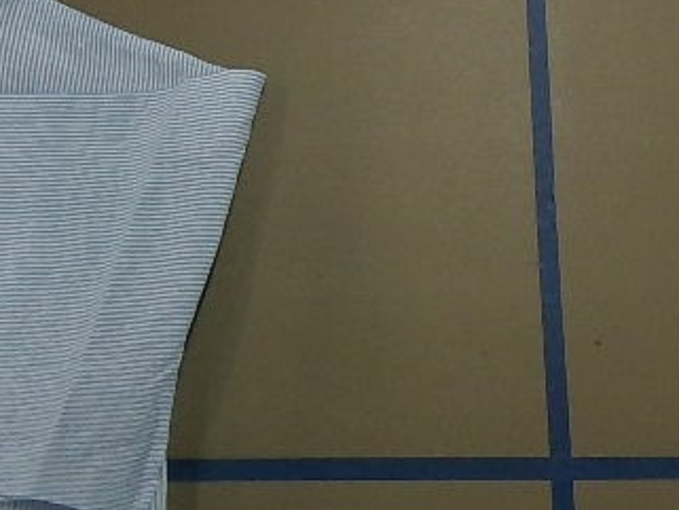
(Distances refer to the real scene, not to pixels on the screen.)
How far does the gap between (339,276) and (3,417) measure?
0.17m

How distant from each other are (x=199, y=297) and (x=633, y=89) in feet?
0.80

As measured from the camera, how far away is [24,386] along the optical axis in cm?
46.2

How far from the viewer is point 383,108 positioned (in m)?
0.50

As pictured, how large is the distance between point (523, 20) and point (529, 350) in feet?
0.57

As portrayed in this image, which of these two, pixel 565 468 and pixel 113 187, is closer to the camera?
pixel 565 468

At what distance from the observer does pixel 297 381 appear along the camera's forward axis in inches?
18.27

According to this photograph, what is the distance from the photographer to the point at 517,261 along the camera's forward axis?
0.47 m

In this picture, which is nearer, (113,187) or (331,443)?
(331,443)

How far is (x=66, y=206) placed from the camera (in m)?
0.49

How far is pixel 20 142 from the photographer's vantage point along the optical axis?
49.7cm

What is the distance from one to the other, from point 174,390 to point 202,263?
0.06 metres

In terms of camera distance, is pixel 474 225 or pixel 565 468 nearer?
pixel 565 468

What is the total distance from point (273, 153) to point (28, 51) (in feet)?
0.46

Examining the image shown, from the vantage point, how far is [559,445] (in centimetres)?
45.3

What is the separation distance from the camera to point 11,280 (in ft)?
1.56

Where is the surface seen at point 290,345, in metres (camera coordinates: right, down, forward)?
(-0.023, 0.043, 0.468)

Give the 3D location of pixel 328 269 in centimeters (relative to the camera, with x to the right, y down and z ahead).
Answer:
(-0.5, 0.7, 47.7)

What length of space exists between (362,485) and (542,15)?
0.26 metres

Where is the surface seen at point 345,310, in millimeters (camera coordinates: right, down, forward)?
(3, 26, 472)

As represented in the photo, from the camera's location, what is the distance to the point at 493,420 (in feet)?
1.50
